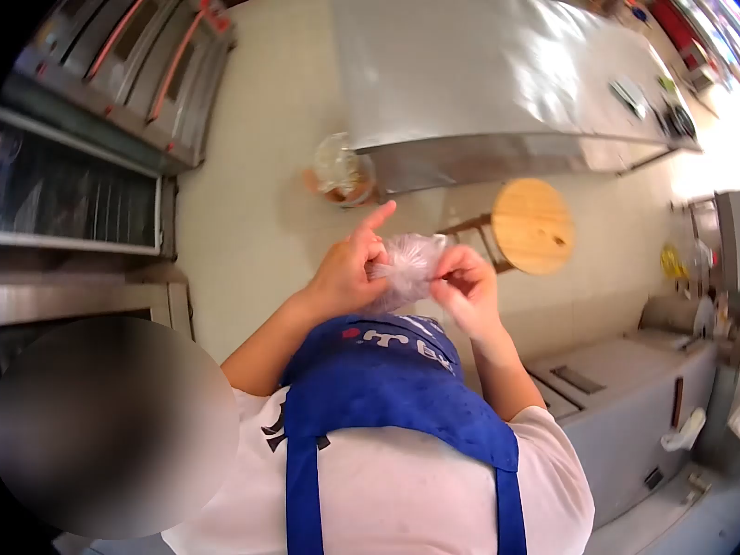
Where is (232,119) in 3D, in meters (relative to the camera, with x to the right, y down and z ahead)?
(-1.193, -1.316, 1.923)

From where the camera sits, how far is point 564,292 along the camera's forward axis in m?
1.119

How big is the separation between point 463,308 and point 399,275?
0.089 metres

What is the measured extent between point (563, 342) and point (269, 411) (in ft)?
4.753

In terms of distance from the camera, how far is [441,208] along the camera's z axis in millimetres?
1347

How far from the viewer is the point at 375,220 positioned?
0.303 meters

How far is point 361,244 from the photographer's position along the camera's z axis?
1.005ft

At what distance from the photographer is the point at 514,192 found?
27.66 inches

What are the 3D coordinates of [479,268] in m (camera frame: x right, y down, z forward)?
(0.119, -0.010, 0.293)

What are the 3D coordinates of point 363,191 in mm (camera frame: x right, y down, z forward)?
(-31, -369, 1179)

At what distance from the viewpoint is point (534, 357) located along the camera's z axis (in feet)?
4.089

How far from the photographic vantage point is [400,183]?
47.47 inches

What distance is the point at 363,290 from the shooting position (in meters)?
0.323

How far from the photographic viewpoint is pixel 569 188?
1.146 metres
